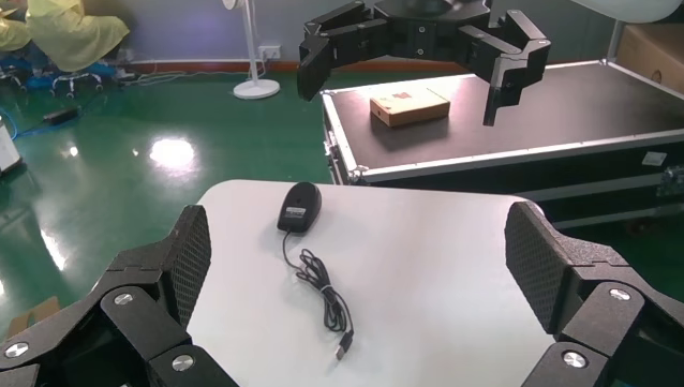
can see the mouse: Yes
